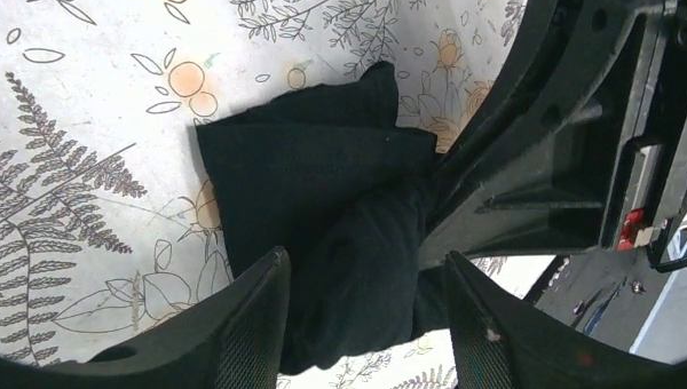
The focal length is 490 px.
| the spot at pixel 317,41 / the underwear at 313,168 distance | 5.4 cm. |
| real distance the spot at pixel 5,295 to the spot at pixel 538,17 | 19.3 cm. |
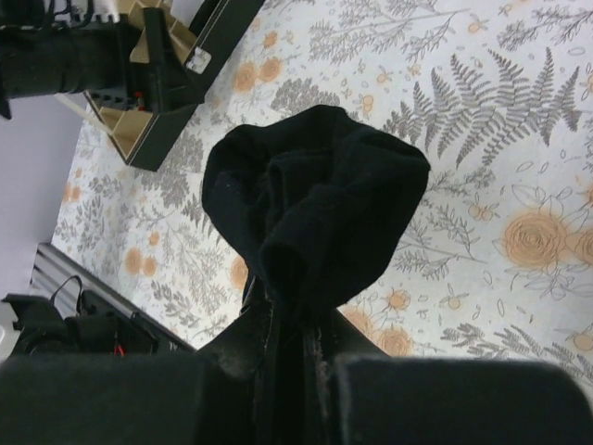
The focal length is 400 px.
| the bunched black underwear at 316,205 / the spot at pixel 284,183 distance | 1.8 cm. |
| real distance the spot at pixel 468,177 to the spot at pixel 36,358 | 34.5 cm. |
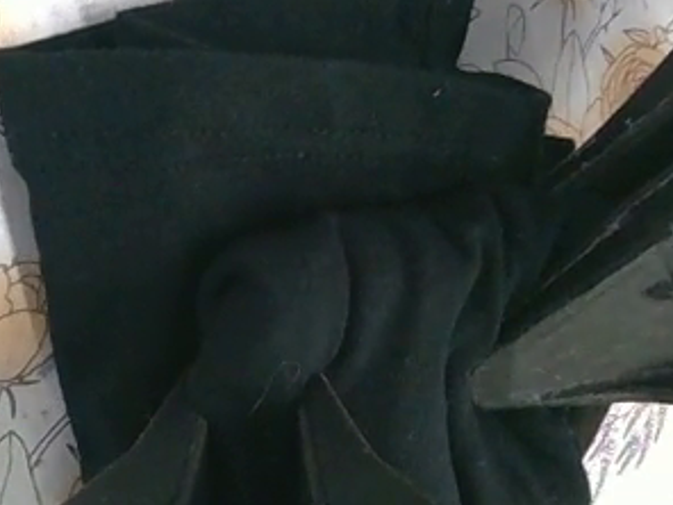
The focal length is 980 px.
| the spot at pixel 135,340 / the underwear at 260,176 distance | 3.1 cm. |
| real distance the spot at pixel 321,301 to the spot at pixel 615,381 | 6.0 cm. |
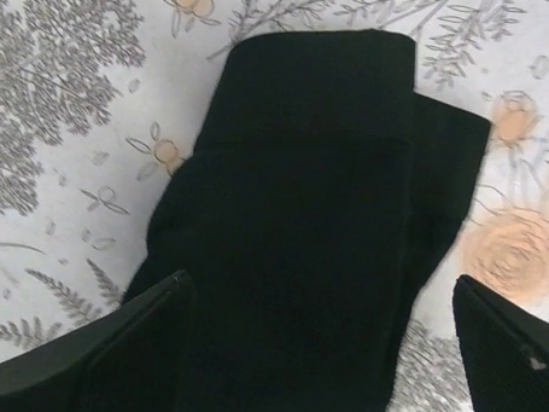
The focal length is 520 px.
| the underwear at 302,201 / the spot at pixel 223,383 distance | 6.4 cm. |
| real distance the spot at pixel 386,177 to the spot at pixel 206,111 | 8.0 cm. |
